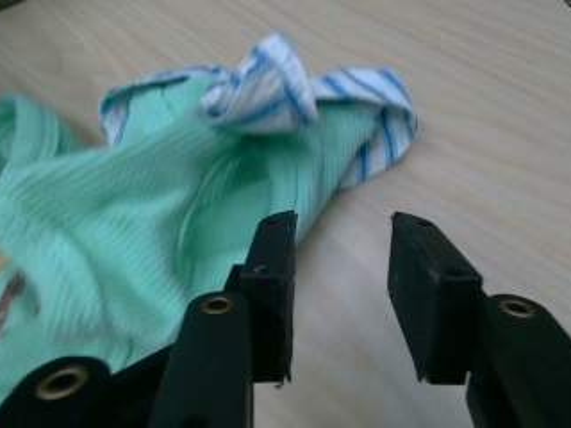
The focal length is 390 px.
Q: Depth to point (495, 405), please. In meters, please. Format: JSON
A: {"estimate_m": 0.061}
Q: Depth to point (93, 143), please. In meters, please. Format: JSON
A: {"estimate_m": 0.205}
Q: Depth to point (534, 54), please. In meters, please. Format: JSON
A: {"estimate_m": 0.215}
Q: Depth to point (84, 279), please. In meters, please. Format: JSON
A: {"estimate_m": 0.121}
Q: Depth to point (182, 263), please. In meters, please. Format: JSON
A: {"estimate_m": 0.144}
